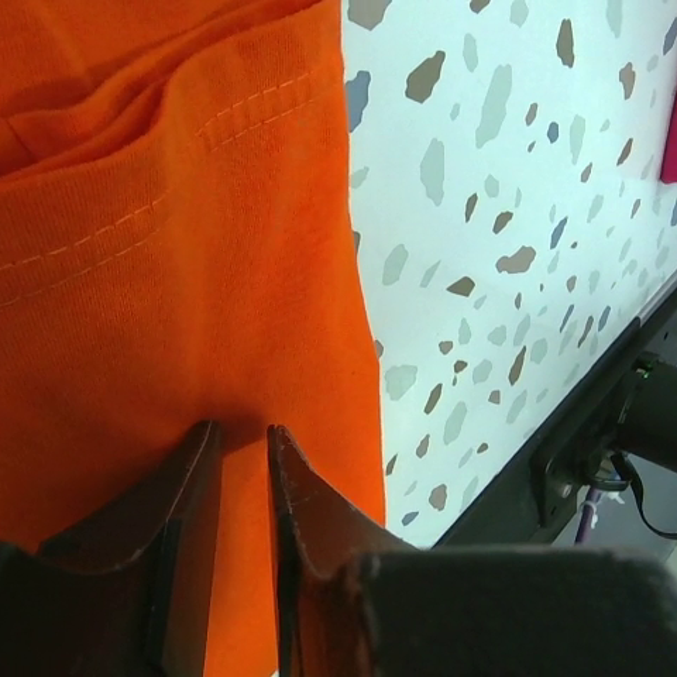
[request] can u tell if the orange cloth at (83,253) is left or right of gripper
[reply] Left, judging by the image.
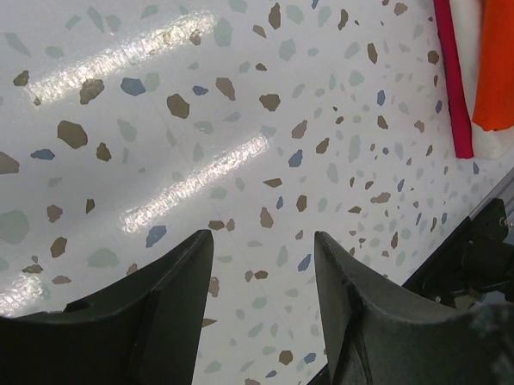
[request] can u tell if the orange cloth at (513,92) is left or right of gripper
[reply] Right, judging by the image.
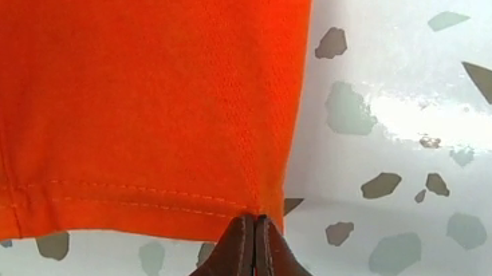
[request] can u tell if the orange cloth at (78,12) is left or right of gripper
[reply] Left, judging by the image.
